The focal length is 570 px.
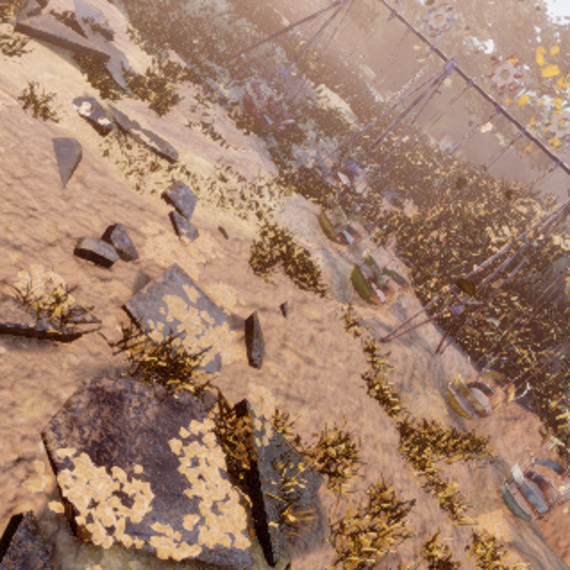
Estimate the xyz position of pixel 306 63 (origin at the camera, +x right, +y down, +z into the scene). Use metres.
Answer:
(1.19, -12.01, 29.65)

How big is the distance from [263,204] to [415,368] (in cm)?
573

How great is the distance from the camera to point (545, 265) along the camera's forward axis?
770 inches

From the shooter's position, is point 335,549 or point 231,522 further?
point 335,549

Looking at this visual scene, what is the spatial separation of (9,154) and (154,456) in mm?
5282

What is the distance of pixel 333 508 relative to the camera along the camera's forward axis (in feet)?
28.7

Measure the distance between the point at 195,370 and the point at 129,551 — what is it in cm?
270

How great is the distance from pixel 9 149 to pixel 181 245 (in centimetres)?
308

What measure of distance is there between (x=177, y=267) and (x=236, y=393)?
2.33 meters

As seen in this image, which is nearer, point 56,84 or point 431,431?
point 56,84

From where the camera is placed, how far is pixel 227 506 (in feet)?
23.1

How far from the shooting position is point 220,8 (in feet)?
86.5

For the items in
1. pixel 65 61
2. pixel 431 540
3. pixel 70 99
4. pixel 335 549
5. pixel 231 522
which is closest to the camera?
pixel 231 522

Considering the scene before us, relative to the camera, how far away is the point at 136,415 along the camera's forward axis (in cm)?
735

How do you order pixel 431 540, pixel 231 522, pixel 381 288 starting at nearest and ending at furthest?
pixel 231 522, pixel 431 540, pixel 381 288

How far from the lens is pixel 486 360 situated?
1809 centimetres

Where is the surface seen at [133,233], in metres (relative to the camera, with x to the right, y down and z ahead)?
(-2.47, -0.94, 10.07)

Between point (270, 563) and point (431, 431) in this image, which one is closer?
point (270, 563)

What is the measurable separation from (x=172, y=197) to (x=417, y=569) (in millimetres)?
7717

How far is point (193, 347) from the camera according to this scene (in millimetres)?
9004

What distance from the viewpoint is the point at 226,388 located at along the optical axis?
895 cm

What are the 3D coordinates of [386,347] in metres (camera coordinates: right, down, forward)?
(2.56, 1.46, 14.13)

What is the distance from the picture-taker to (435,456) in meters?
12.1
